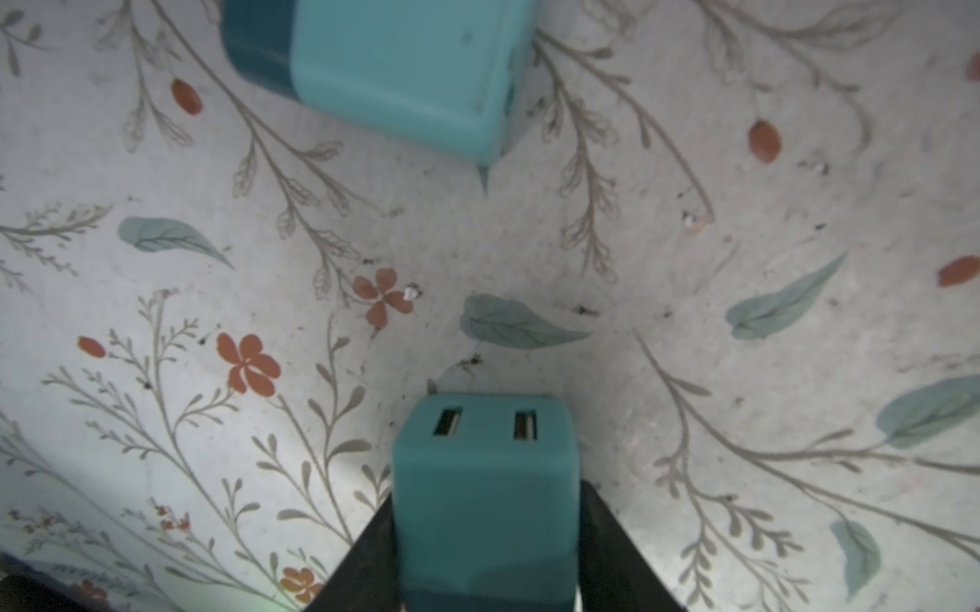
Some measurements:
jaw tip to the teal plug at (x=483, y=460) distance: 3.2 cm
